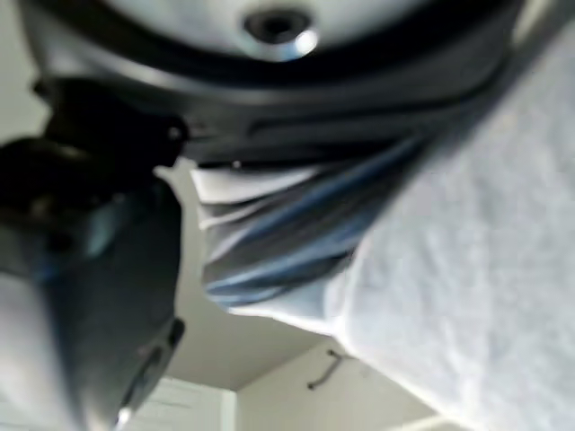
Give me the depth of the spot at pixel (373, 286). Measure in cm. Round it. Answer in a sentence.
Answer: Looking through the camera, the spot at pixel (373, 286) is about 8cm away.
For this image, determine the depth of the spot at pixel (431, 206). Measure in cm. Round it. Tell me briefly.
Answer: The spot at pixel (431, 206) sits 7cm from the camera.
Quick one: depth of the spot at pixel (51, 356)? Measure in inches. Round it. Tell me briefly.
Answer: The spot at pixel (51, 356) is at a depth of 2in.
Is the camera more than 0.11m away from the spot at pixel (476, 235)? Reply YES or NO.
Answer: NO
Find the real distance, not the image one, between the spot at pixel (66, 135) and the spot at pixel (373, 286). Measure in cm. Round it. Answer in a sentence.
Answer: In the real scene, the spot at pixel (66, 135) and the spot at pixel (373, 286) are separated by 8cm, point to point.
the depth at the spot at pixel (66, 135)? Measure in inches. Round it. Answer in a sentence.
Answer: In this image, the depth of the spot at pixel (66, 135) is roughly 2in.
